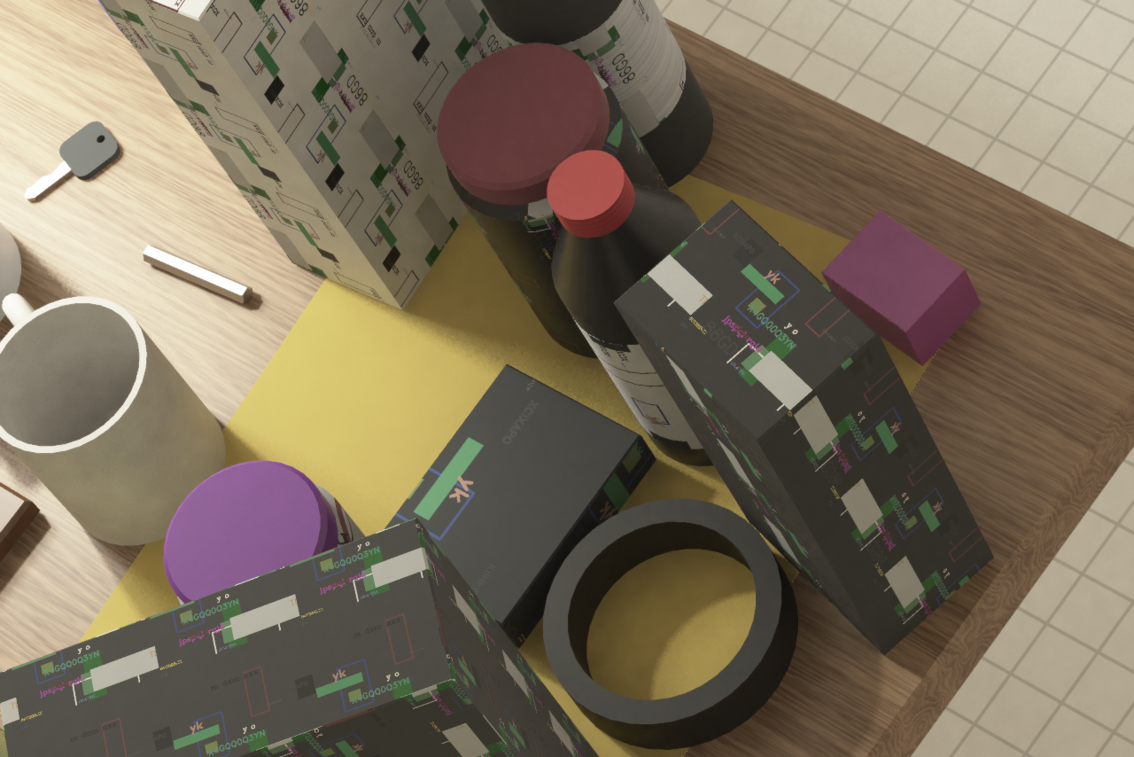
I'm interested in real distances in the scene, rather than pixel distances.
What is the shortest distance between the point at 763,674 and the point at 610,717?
60 millimetres

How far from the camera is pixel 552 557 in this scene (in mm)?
1640

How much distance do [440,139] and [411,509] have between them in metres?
0.157

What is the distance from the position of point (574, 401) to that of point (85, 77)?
1.066 ft

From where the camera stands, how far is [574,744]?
1558mm

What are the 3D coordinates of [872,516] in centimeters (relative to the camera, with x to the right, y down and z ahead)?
(11.2, 5.0, 152.8)

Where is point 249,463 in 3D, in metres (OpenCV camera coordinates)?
(-0.118, 0.031, 1.551)

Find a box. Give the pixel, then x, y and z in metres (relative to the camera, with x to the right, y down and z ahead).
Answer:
(807, 425), at (0.084, 0.016, 1.464)

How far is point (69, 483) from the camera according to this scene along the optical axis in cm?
168.7

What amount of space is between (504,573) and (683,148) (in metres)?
0.202

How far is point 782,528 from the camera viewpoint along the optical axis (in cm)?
157.0

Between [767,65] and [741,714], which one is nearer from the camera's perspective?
[741,714]

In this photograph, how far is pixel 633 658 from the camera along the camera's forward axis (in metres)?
1.631

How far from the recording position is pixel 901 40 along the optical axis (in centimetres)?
285.6

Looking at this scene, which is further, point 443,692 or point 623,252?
point 623,252

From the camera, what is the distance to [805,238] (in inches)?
66.94

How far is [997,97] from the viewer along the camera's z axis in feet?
9.215

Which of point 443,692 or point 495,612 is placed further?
point 495,612
